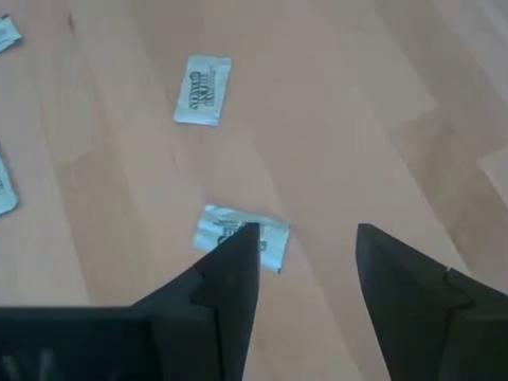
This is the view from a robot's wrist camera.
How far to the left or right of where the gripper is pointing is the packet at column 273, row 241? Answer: Left: 0.011 metres
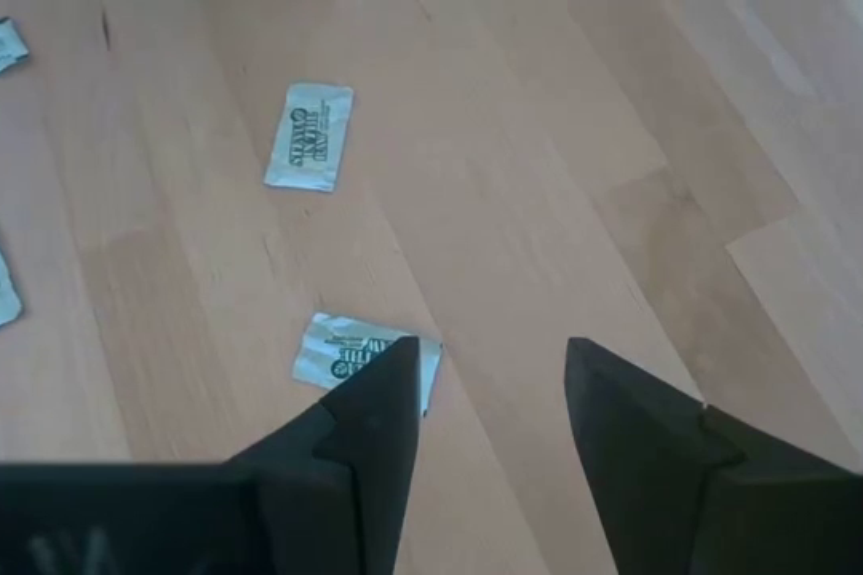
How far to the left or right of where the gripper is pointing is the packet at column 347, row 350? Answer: Left: 0.052 metres
